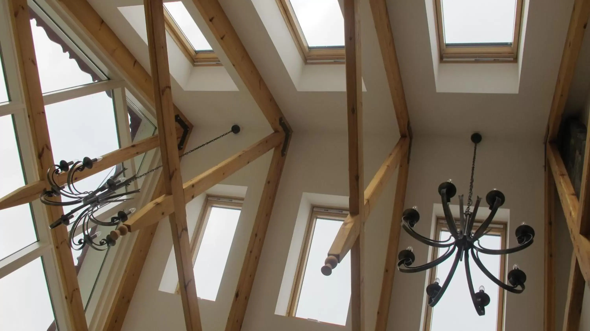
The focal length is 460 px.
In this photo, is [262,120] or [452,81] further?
[262,120]

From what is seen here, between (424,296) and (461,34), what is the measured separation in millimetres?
2174

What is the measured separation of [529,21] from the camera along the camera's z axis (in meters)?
3.16

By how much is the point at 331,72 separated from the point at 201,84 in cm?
137

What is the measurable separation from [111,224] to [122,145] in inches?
80.5

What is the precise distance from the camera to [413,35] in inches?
139

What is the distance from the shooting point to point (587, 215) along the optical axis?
2.31 m

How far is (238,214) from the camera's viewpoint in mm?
4945

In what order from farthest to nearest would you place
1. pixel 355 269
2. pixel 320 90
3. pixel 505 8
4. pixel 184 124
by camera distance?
1. pixel 184 124
2. pixel 320 90
3. pixel 505 8
4. pixel 355 269

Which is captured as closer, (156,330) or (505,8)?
(505,8)

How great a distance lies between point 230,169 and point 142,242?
1.36 meters

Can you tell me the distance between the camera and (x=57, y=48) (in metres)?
4.25

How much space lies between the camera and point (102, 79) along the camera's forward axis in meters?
4.66

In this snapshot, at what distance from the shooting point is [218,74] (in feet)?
15.6

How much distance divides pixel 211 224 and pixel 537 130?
10.7 feet

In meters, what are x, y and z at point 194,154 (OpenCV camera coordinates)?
(-1.14, -0.13, 5.22)

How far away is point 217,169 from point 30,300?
1.96m

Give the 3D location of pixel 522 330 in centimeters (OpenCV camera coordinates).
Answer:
(165, 120, 337)

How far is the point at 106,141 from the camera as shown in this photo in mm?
4684

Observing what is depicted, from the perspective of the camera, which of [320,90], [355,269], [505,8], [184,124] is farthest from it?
[184,124]

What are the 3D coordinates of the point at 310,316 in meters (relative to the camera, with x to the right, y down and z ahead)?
(0.14, 1.36, 4.15)

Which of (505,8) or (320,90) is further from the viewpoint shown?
(320,90)

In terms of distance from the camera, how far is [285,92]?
448 cm
